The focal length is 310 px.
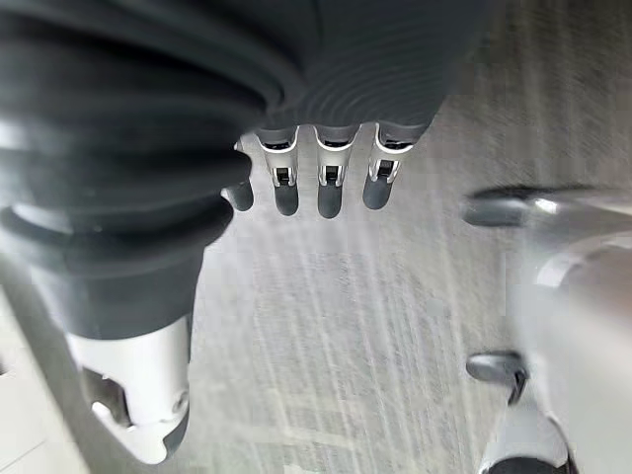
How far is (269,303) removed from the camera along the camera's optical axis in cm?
81.8

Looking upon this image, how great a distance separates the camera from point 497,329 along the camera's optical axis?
610 mm

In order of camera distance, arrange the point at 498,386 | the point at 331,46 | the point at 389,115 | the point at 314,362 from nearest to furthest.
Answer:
the point at 331,46, the point at 389,115, the point at 498,386, the point at 314,362

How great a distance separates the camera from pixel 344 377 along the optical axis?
0.79m

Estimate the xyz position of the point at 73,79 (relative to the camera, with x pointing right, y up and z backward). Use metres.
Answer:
(-0.026, 0.020, -0.035)

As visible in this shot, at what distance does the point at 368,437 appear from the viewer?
0.81 metres

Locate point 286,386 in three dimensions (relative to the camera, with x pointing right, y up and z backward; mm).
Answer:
(-38, -378, -879)

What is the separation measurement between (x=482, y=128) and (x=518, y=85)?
75 millimetres

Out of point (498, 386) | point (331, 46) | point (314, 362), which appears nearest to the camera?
point (331, 46)

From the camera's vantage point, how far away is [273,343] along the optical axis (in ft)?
2.79

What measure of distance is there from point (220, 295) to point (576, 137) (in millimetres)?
825

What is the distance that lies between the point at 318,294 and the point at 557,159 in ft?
1.68

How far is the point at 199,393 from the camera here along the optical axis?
1.05 meters

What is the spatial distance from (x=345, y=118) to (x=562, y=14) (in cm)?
59.0

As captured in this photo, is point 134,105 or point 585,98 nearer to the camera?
point 134,105

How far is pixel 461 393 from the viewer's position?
2.221 ft

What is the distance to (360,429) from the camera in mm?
816

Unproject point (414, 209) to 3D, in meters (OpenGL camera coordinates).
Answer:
(0.222, 0.084, -0.605)

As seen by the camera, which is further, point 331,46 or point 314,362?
point 314,362

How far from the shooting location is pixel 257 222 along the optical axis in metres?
0.76

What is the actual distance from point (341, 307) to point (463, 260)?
0.28 meters

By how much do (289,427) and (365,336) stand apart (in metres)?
0.41

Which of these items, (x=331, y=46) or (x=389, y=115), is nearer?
(x=331, y=46)
